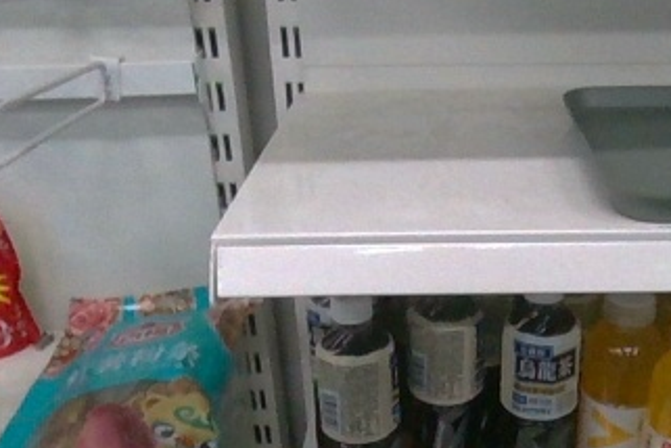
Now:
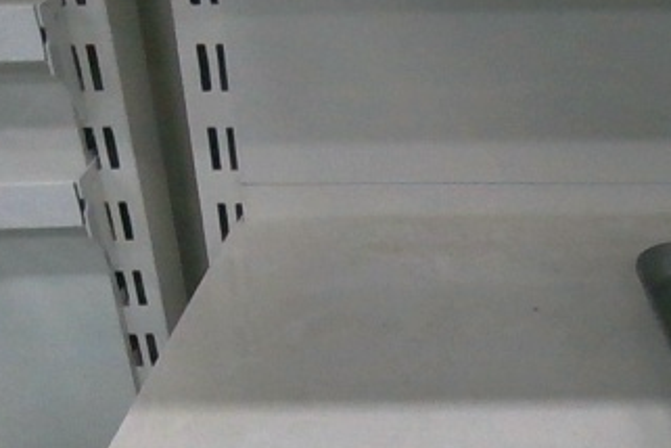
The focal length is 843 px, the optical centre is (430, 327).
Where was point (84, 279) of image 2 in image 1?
[190, 139]
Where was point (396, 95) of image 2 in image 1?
[409, 3]
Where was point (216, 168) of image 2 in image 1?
[285, 56]
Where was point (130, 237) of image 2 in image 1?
[223, 109]
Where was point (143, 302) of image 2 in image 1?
[229, 158]
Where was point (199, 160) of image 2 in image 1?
[274, 51]
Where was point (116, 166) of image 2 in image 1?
[216, 56]
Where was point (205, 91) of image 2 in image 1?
[280, 1]
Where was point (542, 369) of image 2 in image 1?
[501, 148]
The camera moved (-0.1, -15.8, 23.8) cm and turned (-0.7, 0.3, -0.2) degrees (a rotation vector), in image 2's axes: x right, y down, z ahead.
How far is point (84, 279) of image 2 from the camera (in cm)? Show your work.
Same point in image 1: (190, 139)
Lens distortion: small
Without the rotation = (190, 139) rotated by (0.7, -0.3, 0.2) degrees = (185, 127)
Shift in y = 127 - 279 = -152 px
Pixels from centre = 127 - 327 = -200 px
Depth = (focal length × move down - pixels from centre × move ahead) / shift = (843 × (-15.8) - (-200) × 23.8) / (-152) = (-13319.4 - (-4760)) / (-152) = -8559.4 / (-152) = 56.3 cm
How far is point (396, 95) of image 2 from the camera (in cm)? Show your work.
Same point in image 1: (409, 3)
Lens distortion: small
Without the rotation = (409, 3) rotated by (0.7, -0.3, 0.2) degrees = (406, -9)
Shift in y = -9 - 95 = -104 px
Pixels from centre = -9 - 327 = -336 px
Depth = (focal length × move down - pixels from centre × move ahead) / shift = (843 × (-15.8) - (-336) × 23.8) / (-104) = (-13319.4 - (-7996.8)) / (-104) = -5322.6 / (-104) = 51.2 cm
